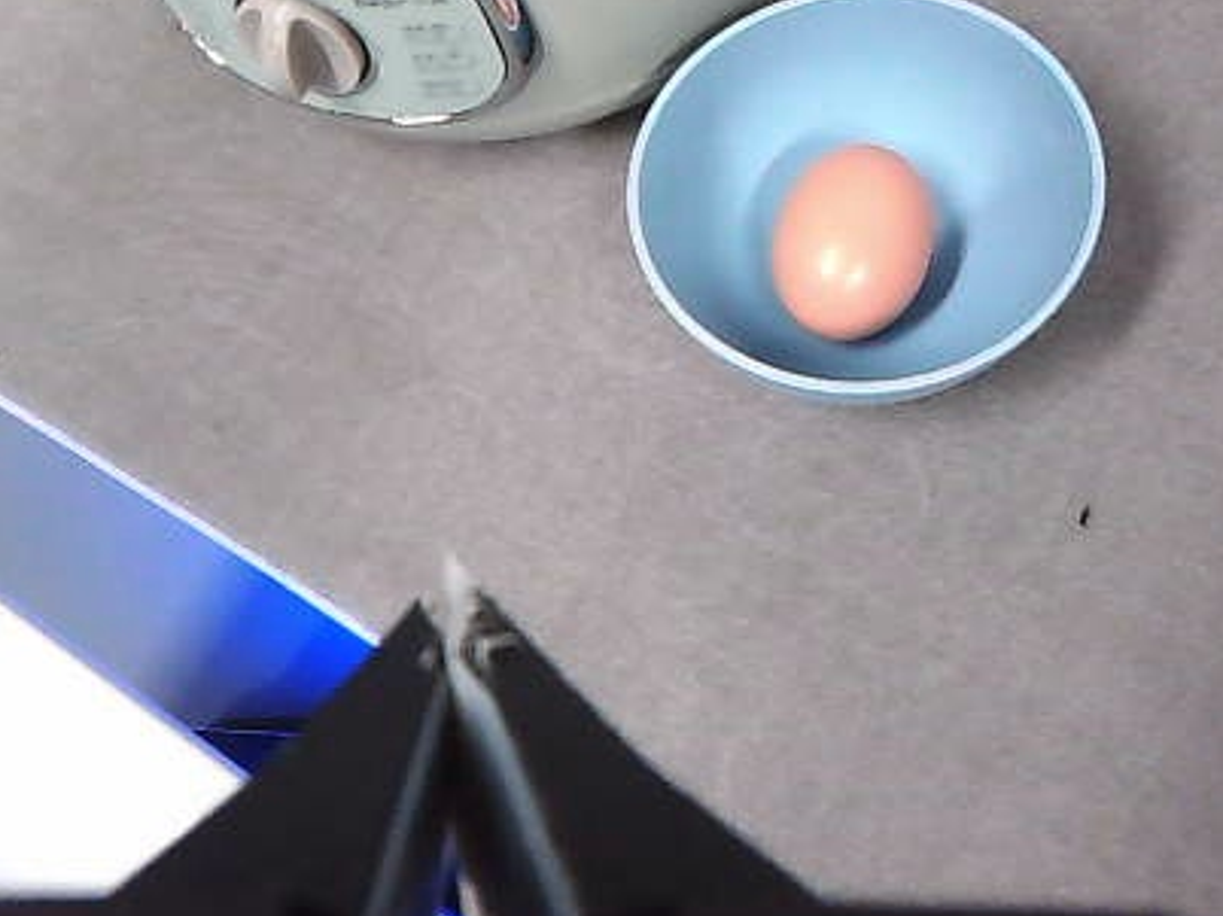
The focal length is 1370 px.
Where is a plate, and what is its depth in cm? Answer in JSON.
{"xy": [1008, 132], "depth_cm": 38.3}
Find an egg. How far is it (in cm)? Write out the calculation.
Pixel: (853, 241)
Edge pixels: (856, 144), (856, 339)
Size in the image = 339 - 144 = 195 px
True size: about 5.5 cm
Distance = focal length * true size / size in the image = 1370 * 5.5 / 195 = 38.6 cm
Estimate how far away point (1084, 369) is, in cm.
38.5
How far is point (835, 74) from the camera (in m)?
0.40
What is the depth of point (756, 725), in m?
0.37
